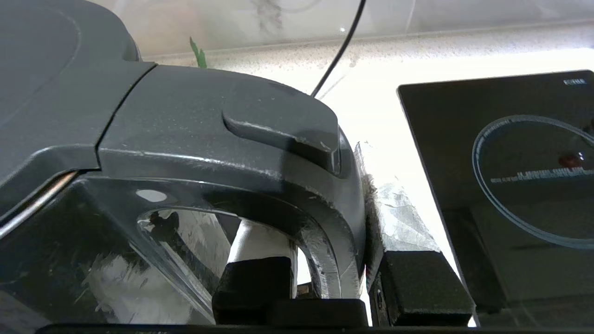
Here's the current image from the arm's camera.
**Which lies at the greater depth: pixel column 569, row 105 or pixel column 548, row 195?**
pixel column 569, row 105

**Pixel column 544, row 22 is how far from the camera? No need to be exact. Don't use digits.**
forty-eight centimetres

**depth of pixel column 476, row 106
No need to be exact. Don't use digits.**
forty-five centimetres

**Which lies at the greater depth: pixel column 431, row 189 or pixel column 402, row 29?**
pixel column 402, row 29

